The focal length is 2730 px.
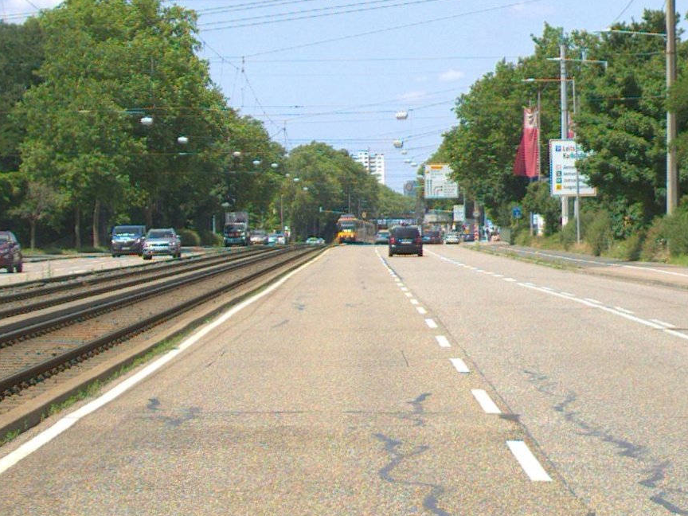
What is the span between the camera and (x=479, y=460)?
17401 millimetres

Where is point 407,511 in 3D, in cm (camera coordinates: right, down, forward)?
(34, 134, 1445)

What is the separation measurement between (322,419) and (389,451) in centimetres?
272

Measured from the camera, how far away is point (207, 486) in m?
15.6

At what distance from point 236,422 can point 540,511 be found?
21.7ft

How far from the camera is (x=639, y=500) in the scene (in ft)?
49.4

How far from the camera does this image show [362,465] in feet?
56.1

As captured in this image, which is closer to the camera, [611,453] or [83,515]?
[83,515]

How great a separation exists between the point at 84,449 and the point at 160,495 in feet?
9.82

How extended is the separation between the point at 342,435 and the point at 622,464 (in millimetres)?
2694

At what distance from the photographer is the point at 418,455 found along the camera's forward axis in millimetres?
17787

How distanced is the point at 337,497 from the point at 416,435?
14.0 feet

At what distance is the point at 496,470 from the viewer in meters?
16.7

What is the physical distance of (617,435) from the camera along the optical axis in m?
19.5

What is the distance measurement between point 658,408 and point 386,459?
5344 mm

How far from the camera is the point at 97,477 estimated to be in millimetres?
16241

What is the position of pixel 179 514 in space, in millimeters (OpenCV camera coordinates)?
(-855, 1325, 14224)

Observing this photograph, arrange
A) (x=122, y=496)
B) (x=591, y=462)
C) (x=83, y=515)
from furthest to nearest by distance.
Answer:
(x=591, y=462)
(x=122, y=496)
(x=83, y=515)

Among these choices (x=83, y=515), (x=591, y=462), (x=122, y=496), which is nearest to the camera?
(x=83, y=515)

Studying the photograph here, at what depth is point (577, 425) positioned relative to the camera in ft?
66.4

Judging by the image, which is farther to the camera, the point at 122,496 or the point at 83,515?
the point at 122,496

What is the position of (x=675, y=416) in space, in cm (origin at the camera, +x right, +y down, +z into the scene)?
(259, 123, 2119)
